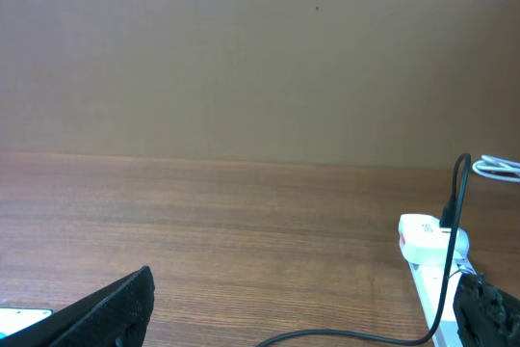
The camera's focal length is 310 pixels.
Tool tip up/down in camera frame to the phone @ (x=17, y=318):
down
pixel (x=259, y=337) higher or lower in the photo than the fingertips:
lower
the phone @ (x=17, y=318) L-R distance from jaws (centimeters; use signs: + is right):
-27.3
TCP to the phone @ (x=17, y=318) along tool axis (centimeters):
13.7
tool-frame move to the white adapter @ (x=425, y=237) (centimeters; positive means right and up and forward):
12.8, -13.2, 20.6
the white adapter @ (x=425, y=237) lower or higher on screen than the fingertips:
higher
